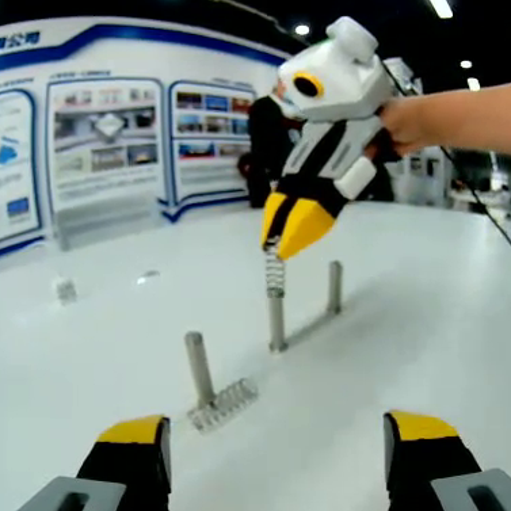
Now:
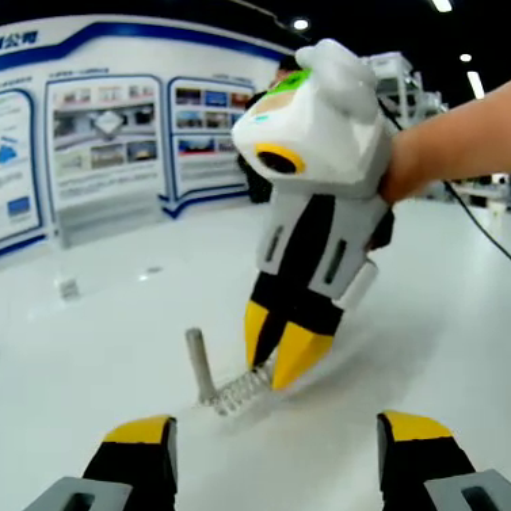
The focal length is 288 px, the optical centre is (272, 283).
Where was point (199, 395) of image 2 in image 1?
[198, 399]
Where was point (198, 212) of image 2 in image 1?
[197, 216]
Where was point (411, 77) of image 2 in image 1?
[411, 84]
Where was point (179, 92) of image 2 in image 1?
[180, 96]
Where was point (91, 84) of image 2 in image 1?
[92, 86]
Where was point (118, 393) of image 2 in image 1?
[114, 397]
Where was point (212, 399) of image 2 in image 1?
[211, 403]
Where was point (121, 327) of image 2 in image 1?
[118, 330]
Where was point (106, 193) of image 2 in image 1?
[106, 195]
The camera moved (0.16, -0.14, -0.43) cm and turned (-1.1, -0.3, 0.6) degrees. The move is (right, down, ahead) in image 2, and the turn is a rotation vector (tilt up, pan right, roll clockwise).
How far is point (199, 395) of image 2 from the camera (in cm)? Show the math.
Same point in image 1: (198, 399)
Lens distortion: too large to triangulate
Estimated depth: about 19.2 cm
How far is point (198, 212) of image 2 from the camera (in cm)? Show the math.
Same point in image 1: (197, 216)
Lens distortion: small
Without the rotation = (197, 216) rotated by (1.1, 0.3, -0.6) degrees = (198, 211)
Disparity in y = 211 - 212 = -1 px, too small to triangulate
Estimated depth: about 236.5 cm
